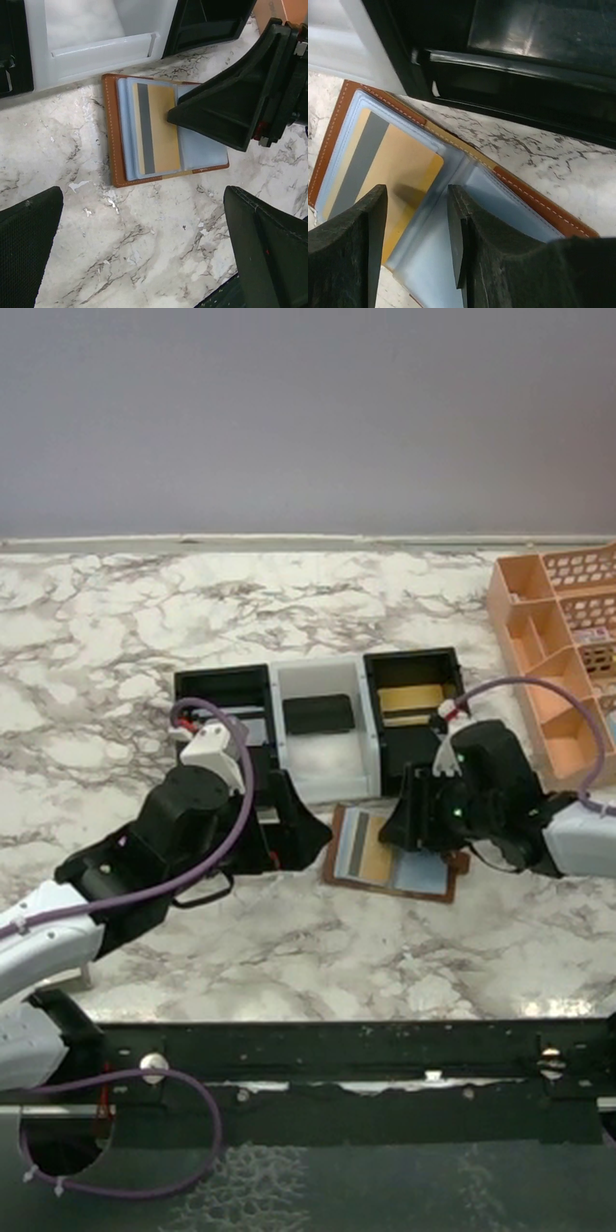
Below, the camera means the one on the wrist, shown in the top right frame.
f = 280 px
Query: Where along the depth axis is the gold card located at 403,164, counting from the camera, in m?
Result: The gold card located at 403,164 sits about 0.153 metres away.
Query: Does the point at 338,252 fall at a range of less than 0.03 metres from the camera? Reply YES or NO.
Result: NO
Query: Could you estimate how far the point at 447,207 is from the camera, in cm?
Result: It's about 15.1 centimetres away.
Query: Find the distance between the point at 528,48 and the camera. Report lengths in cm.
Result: 12.8 centimetres.
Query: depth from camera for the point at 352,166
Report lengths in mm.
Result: Around 168 millimetres.
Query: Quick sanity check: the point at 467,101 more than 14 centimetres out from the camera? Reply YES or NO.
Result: NO
